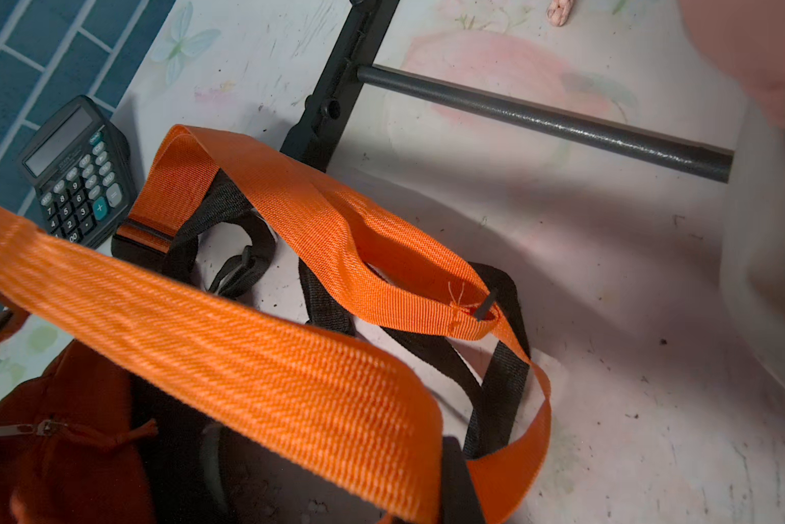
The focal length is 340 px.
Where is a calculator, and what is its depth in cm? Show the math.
Location: (75, 153)
Opposite edges: (42, 212), (123, 136)
Span in pixels = √((123 - 42)² + (212 - 136)²) = 111 px
True span ≈ 11.9 cm
Depth = focal length × true span / span in pixels = 340 × 11.9 / 111 = 36.5 cm
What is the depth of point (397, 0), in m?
0.303
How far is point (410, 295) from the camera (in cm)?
16.3
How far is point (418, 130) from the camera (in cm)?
26.5
